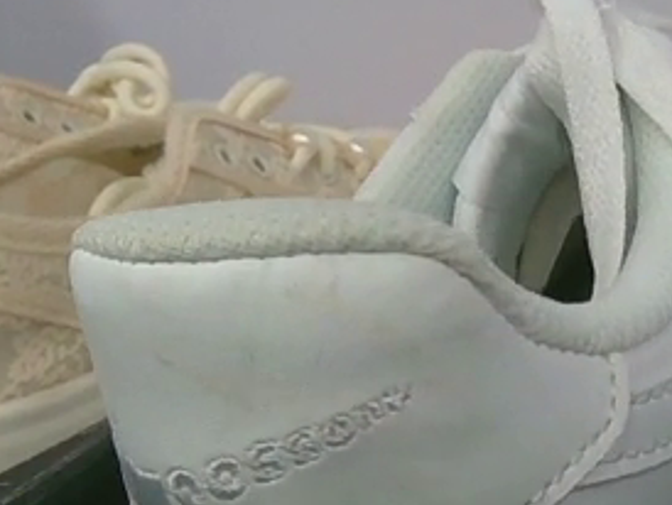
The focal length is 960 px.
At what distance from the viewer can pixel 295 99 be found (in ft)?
1.605

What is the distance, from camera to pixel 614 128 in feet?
0.443

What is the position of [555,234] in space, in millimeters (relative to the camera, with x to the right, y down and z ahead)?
(39, -3, 167)

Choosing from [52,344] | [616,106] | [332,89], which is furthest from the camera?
[332,89]

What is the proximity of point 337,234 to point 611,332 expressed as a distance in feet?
0.126

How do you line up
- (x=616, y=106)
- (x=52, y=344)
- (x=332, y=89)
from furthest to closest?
(x=332, y=89) > (x=52, y=344) > (x=616, y=106)

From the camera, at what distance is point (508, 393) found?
0.105 meters

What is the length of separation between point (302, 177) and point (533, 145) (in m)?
0.138

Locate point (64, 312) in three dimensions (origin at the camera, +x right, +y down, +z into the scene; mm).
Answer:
(-58, 13, 218)

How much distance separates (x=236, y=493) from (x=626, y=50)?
9.0cm

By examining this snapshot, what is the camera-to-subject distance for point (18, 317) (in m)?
0.212

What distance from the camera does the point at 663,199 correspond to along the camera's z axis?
131 mm

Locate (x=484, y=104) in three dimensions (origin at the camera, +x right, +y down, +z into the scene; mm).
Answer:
(25, -25, 159)

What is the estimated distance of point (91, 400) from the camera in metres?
0.220

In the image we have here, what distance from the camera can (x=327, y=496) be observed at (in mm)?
104

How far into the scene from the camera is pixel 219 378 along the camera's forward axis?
0.100 metres

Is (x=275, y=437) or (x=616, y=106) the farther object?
(x=616, y=106)

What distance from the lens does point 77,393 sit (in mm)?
217

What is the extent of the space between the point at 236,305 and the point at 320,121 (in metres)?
0.396

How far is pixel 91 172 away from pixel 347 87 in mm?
213

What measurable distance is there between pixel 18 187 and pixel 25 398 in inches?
2.84

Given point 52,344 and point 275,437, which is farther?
point 52,344

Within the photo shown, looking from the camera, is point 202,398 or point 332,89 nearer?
point 202,398
